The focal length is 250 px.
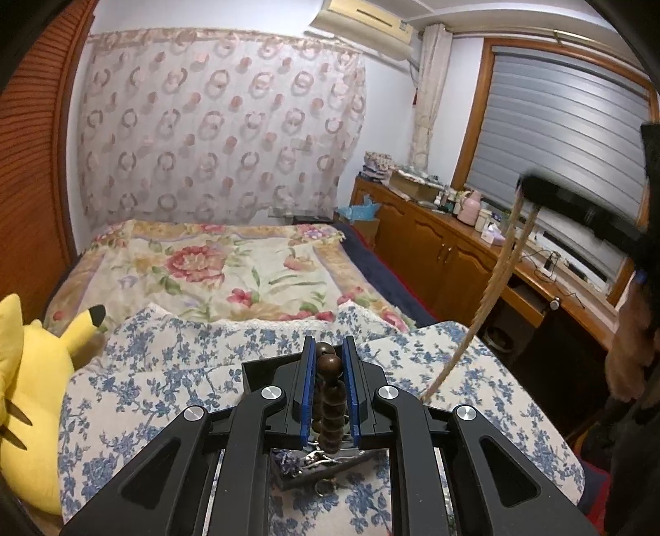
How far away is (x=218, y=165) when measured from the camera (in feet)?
5.298

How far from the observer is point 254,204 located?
6.317 feet

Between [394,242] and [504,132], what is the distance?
126.3 centimetres

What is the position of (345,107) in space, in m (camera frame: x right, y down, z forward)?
(0.130, -1.413, 1.724)

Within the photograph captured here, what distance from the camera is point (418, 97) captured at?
1.672 metres

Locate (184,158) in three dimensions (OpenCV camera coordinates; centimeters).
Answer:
(-104.8, -88.2, 145.9)

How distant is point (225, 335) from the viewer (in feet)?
2.101

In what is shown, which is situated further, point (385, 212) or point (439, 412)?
point (385, 212)

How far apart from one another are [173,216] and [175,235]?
0.801m

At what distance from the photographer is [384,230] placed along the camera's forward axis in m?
1.903

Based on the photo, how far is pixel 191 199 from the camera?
165.7cm

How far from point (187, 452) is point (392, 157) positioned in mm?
2537

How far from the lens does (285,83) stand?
1448 millimetres

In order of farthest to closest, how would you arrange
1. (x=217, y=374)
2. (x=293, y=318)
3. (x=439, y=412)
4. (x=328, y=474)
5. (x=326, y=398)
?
(x=293, y=318) > (x=217, y=374) > (x=328, y=474) > (x=326, y=398) > (x=439, y=412)

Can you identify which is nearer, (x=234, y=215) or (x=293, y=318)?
(x=293, y=318)

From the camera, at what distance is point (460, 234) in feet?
4.398

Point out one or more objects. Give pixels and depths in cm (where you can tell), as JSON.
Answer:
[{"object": "blue floral cloth", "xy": [165, 371]}, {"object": "black jewelry box", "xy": [314, 466], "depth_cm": 18.1}, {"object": "flowered quilt", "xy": [215, 264], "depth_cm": 95.5}, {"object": "dark brown wooden bead bracelet", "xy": [330, 404]}, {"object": "necklace", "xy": [495, 280]}, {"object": "yellow plush toy", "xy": [29, 392]}]

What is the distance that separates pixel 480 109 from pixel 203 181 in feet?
7.264
